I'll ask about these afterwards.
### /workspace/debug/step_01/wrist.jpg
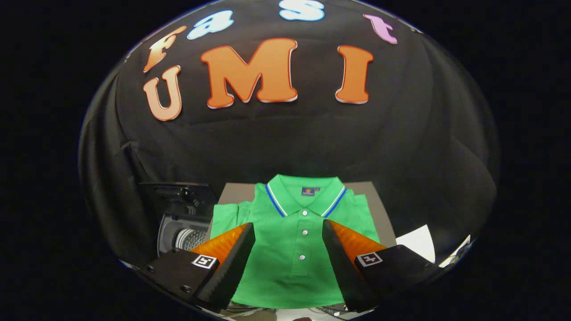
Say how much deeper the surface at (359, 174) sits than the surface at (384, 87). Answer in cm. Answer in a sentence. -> Relative to the camera, the surface at (359, 174) is deeper than the surface at (384, 87) by 35.1cm.
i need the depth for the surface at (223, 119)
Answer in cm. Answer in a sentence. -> The surface at (223, 119) has a depth from the camera of 59.8cm.
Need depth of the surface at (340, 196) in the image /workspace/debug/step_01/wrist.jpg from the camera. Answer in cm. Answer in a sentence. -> The z-distance from the camera to the surface at (340, 196) in the image /workspace/debug/step_01/wrist.jpg is 27.1cm.
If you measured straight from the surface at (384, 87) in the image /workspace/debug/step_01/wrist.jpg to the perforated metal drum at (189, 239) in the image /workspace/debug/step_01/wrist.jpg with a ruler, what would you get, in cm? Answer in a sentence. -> The vector from the surface at (384, 87) in the image /workspace/debug/step_01/wrist.jpg to the perforated metal drum at (189, 239) in the image /workspace/debug/step_01/wrist.jpg has a length of 125.9cm.
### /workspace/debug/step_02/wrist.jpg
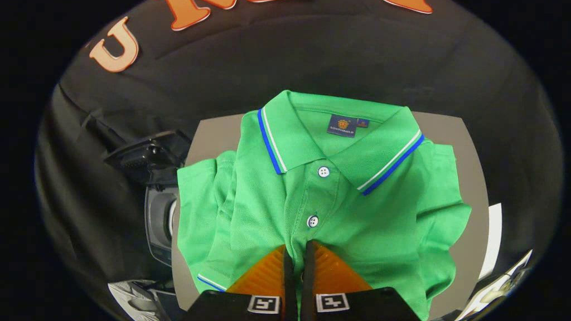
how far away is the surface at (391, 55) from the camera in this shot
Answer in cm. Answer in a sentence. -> The range from the camera to the surface at (391, 55) is 39.9cm.
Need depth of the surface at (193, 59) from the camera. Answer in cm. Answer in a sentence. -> Looking through the camera, the surface at (193, 59) is about 46.3cm away.
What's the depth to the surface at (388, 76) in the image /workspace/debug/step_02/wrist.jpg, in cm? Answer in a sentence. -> From the lens, the surface at (388, 76) in the image /workspace/debug/step_02/wrist.jpg is about 49.4cm away.
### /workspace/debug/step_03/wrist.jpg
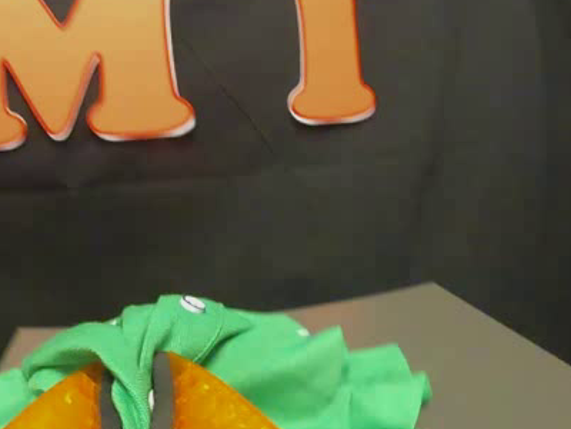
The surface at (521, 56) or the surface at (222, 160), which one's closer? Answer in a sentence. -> Of the surface at (222, 160) and the surface at (521, 56), the camera is closer to the surface at (222, 160).
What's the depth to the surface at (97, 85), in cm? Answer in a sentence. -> From the lens, the surface at (97, 85) is about 60.6cm away.
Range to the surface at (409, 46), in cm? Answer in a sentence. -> The scene depth at the surface at (409, 46) is 75.5cm.
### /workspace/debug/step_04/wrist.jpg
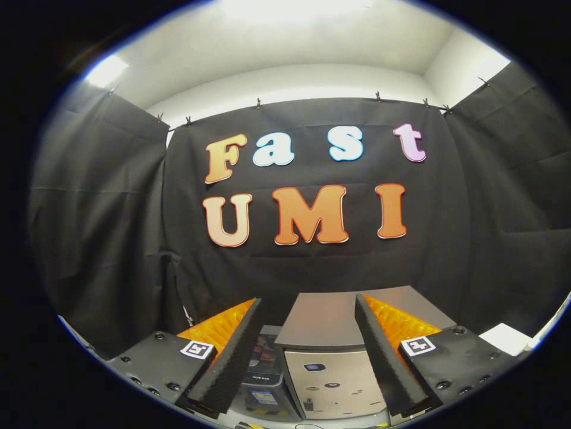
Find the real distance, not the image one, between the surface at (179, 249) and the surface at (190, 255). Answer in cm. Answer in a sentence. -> The segment joining the surface at (179, 249) and the surface at (190, 255) has a length of 8.4cm.
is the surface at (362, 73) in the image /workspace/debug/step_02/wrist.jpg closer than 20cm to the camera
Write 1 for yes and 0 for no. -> 0
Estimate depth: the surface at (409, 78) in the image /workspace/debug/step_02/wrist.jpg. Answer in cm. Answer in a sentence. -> In camera coordinates, the surface at (409, 78) in the image /workspace/debug/step_02/wrist.jpg has a depth of 47.1cm.
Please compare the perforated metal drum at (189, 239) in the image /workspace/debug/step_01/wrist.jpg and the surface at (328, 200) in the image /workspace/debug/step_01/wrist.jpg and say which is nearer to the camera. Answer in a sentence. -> Of the perforated metal drum at (189, 239) in the image /workspace/debug/step_01/wrist.jpg and the surface at (328, 200) in the image /workspace/debug/step_01/wrist.jpg, the lower depth value goes to the surface at (328, 200) in the image /workspace/debug/step_01/wrist.jpg.
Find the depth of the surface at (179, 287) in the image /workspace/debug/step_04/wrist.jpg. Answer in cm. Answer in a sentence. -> The distance between the lens and the surface at (179, 287) in the image /workspace/debug/step_04/wrist.jpg is 101.9cm.
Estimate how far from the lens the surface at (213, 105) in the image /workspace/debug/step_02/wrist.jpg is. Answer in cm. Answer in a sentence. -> The picture puts the surface at (213, 105) in the image /workspace/debug/step_02/wrist.jpg at a depth of 70.7cm.
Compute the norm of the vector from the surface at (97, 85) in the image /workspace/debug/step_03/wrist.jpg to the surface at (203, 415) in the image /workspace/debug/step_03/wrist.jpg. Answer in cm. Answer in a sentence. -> Measured in 3D, the distance from the surface at (97, 85) in the image /workspace/debug/step_03/wrist.jpg to the surface at (203, 415) in the image /workspace/debug/step_03/wrist.jpg is 62.2cm.
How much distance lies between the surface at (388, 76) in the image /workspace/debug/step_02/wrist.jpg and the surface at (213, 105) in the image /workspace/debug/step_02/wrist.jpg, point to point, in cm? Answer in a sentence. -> The distance of the surface at (388, 76) in the image /workspace/debug/step_02/wrist.jpg from the surface at (213, 105) in the image /workspace/debug/step_02/wrist.jpg is about 70.7cm.
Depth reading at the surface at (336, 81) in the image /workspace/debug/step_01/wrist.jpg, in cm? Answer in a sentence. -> The range from the camera to the surface at (336, 81) in the image /workspace/debug/step_01/wrist.jpg is 48.6cm.
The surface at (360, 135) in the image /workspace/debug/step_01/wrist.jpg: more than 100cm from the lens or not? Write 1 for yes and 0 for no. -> 0
